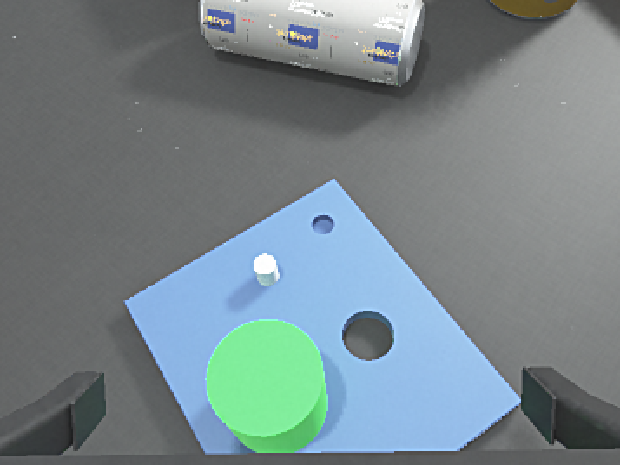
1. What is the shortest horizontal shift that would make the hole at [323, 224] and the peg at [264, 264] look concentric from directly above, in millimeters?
Approx. 42 mm.
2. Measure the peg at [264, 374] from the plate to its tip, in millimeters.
Approx. 45 mm.
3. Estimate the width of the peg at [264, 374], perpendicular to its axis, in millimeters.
Approx. 46 mm.
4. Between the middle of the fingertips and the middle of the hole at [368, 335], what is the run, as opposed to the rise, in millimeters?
Approx. 61 mm.
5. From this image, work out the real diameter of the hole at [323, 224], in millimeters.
Approx. 12 mm.
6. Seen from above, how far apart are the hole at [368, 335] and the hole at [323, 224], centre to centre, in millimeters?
Approx. 66 mm.
